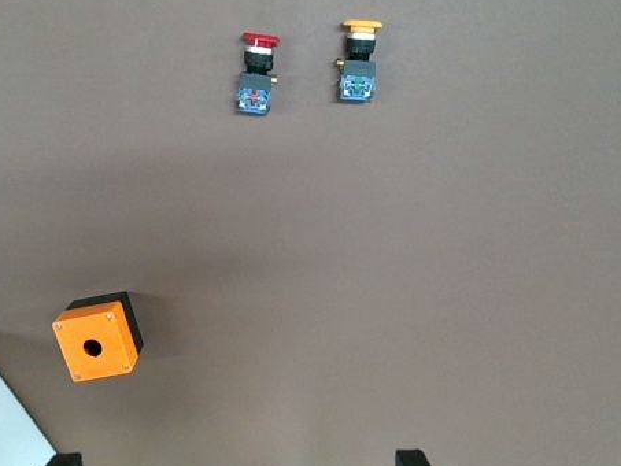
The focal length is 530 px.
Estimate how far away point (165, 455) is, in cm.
72.4
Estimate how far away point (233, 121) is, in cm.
57.6
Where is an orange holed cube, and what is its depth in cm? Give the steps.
Position in the image: (96, 330)
Opposite edges: (61, 349), (135, 326)
Size in pixels = √((135 - 61)² + (349 - 326)²) = 77 px
Real size ≈ 8.6 cm
Depth = focal length · real size / size in pixels = 530 · 8.6 / 77 = 59.2 cm
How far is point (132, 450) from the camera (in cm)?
72.1
